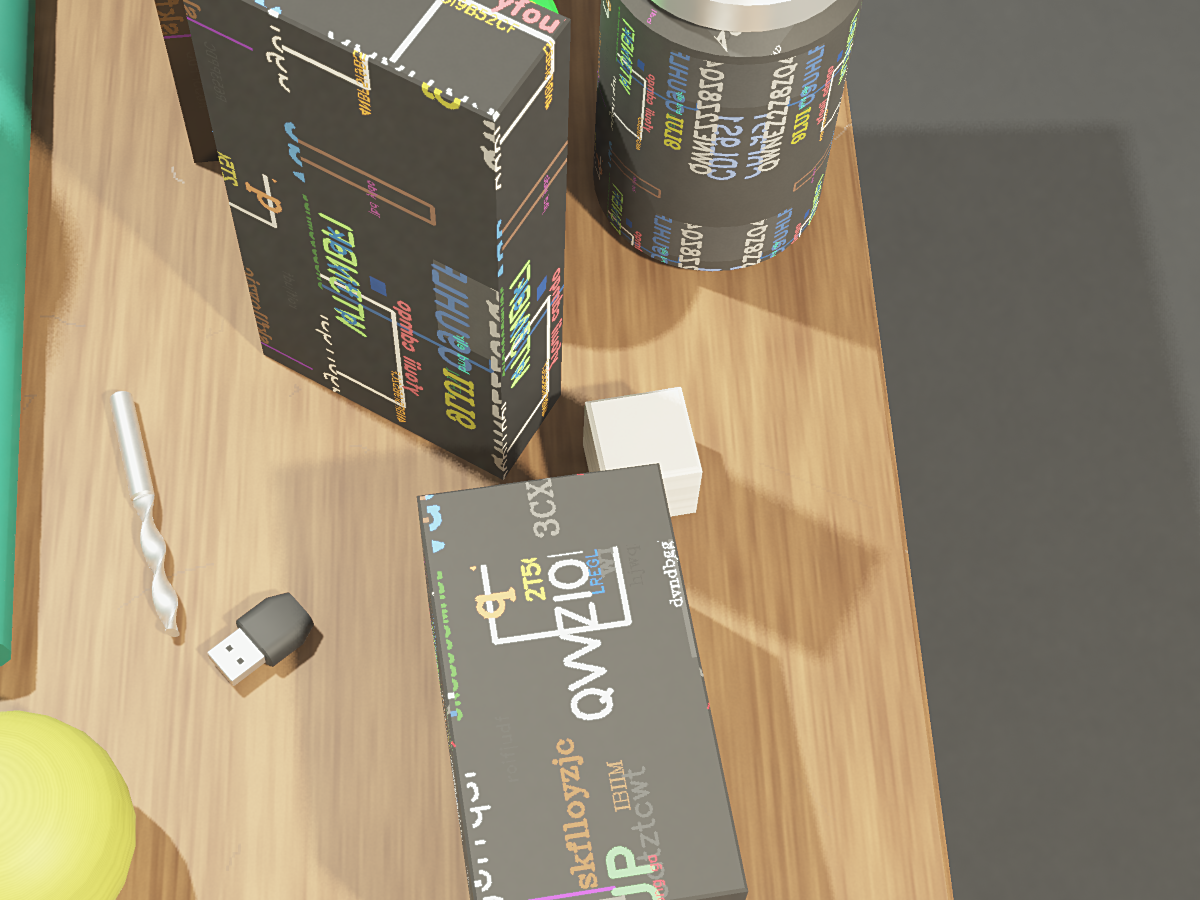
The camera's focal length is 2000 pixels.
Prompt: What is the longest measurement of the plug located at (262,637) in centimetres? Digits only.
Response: 3

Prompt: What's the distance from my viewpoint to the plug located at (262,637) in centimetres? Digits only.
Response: 58

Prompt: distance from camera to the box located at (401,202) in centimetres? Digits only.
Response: 51

